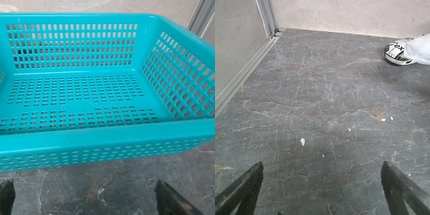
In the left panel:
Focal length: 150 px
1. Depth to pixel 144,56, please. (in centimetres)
Pixel 144,56 lies at roughly 31.3 centimeters from the camera.
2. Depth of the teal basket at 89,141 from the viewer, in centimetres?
The distance between the camera and the teal basket at 89,141 comes out to 9.6 centimeters.
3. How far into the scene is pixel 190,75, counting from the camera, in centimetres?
Pixel 190,75 is at a depth of 22.6 centimeters.
